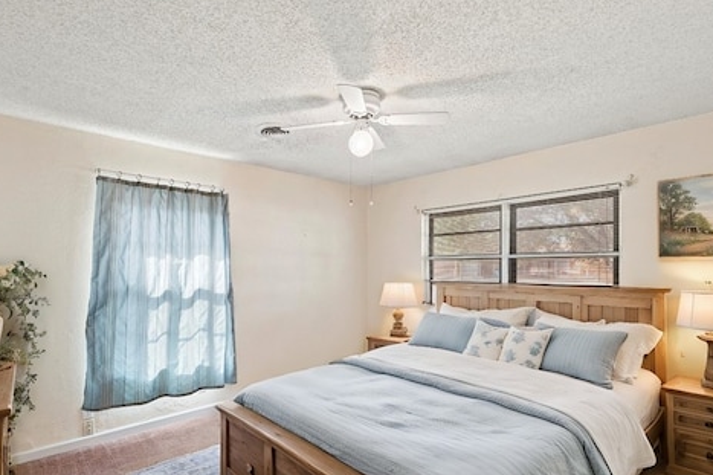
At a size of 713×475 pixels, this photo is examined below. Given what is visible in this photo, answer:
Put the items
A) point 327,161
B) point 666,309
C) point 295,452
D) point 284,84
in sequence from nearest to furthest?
point 295,452 → point 284,84 → point 666,309 → point 327,161

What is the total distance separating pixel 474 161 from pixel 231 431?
10.8ft

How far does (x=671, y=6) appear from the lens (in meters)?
1.83

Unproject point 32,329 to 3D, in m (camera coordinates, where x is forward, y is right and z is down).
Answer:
(2.62, -2.27, 0.64)

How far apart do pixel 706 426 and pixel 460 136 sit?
252 cm

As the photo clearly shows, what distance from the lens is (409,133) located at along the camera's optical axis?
3.33 m

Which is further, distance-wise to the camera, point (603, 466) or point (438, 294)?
point (438, 294)

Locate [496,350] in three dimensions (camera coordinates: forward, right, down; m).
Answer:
(3.23, 1.08, 0.89)

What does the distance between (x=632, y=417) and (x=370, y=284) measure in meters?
3.23

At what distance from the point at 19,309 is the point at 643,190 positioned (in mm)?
4651

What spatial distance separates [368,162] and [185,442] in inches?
119

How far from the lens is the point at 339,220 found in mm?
5016

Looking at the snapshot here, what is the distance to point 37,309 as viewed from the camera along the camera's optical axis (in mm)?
2722

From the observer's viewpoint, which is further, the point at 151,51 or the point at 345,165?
the point at 345,165

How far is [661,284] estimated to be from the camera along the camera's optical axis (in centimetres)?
324

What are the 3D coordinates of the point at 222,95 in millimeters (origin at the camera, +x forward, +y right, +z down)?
(2482, -829, -857)

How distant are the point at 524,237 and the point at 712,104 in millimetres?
1565

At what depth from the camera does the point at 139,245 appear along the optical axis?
10.6 ft

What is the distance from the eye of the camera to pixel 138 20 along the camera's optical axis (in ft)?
5.67

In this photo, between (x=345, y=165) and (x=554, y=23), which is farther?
(x=345, y=165)

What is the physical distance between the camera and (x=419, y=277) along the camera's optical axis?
4723mm

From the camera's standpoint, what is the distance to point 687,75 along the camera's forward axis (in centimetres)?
250

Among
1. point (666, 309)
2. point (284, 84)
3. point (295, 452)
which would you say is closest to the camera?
point (295, 452)
